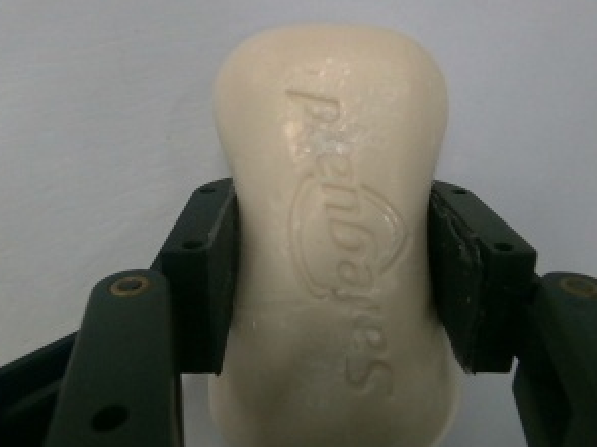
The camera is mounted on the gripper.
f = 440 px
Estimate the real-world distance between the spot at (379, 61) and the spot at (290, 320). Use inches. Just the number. 1.9
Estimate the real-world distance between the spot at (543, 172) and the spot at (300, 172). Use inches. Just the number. 3.1
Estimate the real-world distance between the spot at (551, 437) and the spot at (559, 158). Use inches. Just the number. 3.3
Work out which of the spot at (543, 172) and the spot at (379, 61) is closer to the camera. spot at (379, 61)
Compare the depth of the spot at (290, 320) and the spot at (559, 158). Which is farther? spot at (559, 158)
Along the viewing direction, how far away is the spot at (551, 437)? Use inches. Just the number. 2.5
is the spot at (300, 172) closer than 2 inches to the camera No
